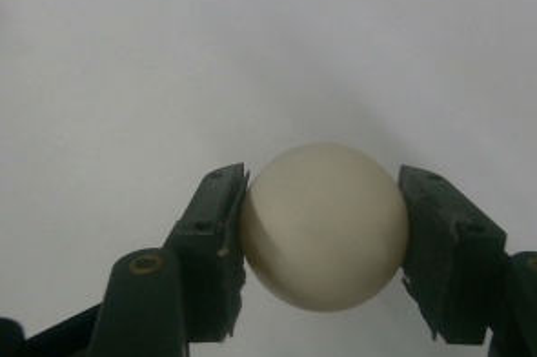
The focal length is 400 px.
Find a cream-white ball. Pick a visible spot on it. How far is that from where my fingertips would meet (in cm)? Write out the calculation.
Where the fingertips would meet: at (312, 199), depth ≈ 11.2 cm
Cream-white ball: at (324, 226), depth ≈ 8.4 cm
Ahead = object depth − fingertip depth = 8.4 − 11.2 = -2.8 cm
Right of the fingertips ≈ 0.0 cm
Down from the fingertips ≈ 0.4 cm
Total distance = √(ahead² + right² + down²) = √((-2.8)² + 0.0² + 0.4²) = 2.8 cm
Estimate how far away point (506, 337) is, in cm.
6.7
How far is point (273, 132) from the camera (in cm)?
24.0
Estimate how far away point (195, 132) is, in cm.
24.1
